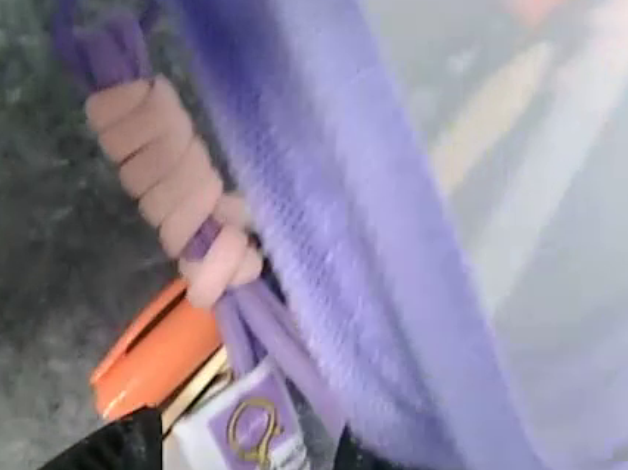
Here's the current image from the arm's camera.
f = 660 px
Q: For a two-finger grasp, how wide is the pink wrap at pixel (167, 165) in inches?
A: Approximately 0.6 in.
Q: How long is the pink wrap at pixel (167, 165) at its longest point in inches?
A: Approximately 1.7 in.
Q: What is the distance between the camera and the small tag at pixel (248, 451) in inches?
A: Approximately 5.1 in.
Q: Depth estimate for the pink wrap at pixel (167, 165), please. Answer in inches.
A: Approximately 5.0 in.
